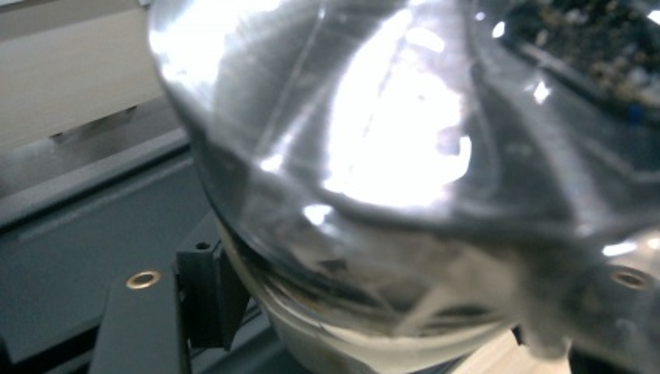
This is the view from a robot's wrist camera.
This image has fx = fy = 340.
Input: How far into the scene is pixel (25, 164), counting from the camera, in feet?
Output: 5.4
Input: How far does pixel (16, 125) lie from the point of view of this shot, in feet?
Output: 4.8
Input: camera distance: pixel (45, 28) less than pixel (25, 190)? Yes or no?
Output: yes
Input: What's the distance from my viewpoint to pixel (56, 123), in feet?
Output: 5.0
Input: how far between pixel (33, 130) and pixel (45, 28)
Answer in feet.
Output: 1.5
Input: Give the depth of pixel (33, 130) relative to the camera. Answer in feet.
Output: 4.9
